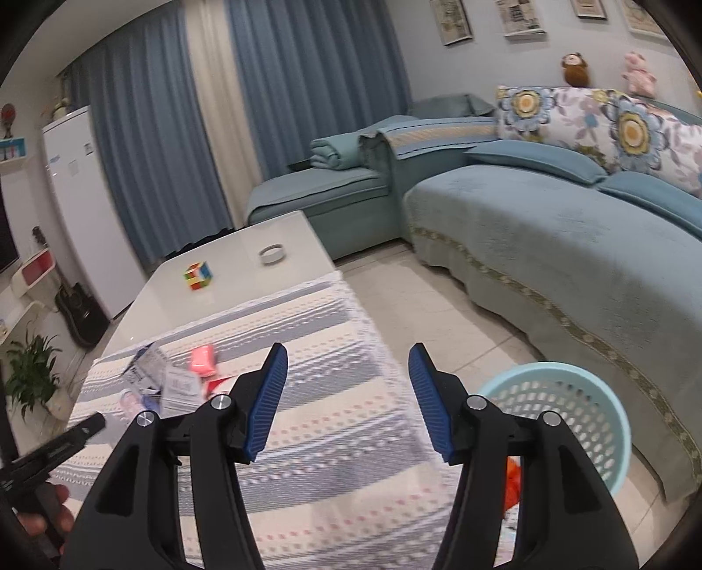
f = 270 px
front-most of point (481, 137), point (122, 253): point (481, 137)
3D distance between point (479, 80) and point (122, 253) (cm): 282
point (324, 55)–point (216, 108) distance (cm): 99
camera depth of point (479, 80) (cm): 127
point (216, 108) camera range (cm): 161
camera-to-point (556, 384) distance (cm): 31
